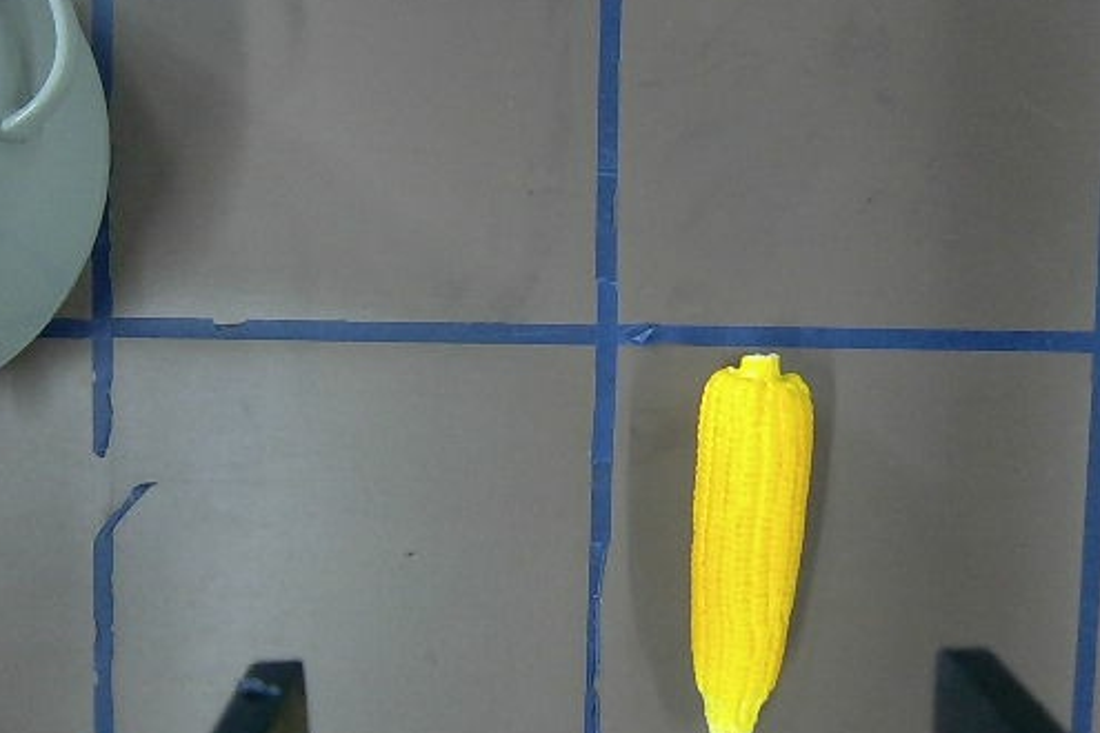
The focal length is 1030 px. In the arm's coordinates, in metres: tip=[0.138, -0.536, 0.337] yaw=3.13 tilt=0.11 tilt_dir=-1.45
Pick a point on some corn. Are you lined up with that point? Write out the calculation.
Corn: pixel (758, 414)
Where the gripper would land: (580, 431)
Offset right in the picture ≈ 0.078 m
Offset up in the picture ≈ 0.011 m
Picture right, in the arm's axes = (cos(yaw), sin(yaw)) = (cos(3.13), sin(3.13)) = (-1.000, 0.012)
Picture up, in the arm's axes = (-sin(yaw), cos(yaw)) = (-0.012, -1.000)
Move = offset right × picture right + offset up × picture up = 0.078 × (-1.000, 0.012) + 0.011 × (-0.012, -1.000) = (-0.078, -0.010) m
New position = tip + move = (0.138, -0.536) + (-0.078, -0.010) = (0.060, -0.546) m
Length of the move = √((-0.078)² + (-0.010)²) = 0.079 m
Lined up (within 0.02 m)? 0.079 ≥ 0.02, so no
